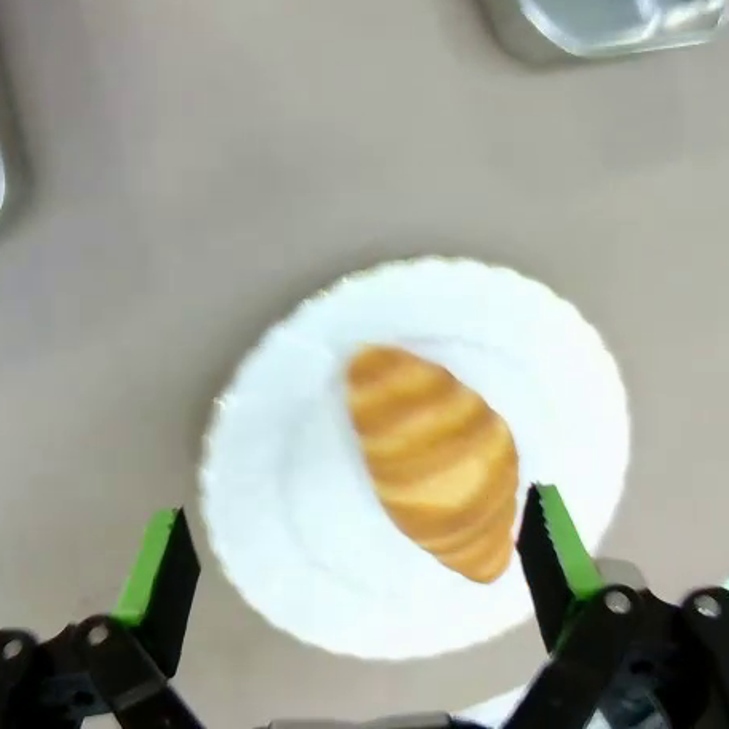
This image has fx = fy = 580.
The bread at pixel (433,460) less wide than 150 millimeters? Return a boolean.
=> true
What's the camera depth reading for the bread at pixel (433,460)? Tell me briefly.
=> 241 millimeters from the camera.
